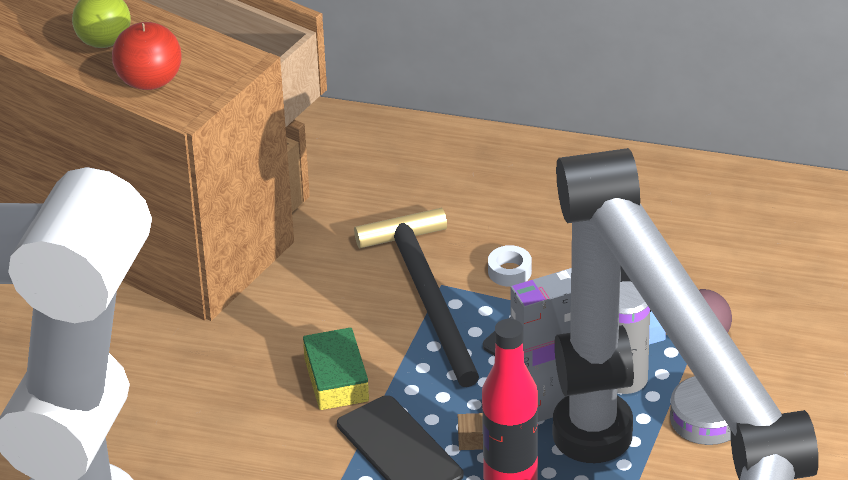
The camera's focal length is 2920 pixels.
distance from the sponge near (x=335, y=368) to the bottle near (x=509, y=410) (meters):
0.28
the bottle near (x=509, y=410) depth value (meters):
3.14
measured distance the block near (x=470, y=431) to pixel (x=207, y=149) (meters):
0.44
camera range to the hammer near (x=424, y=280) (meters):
3.47
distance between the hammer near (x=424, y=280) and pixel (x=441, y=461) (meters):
0.28
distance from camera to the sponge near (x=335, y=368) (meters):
3.34
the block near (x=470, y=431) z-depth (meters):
3.27
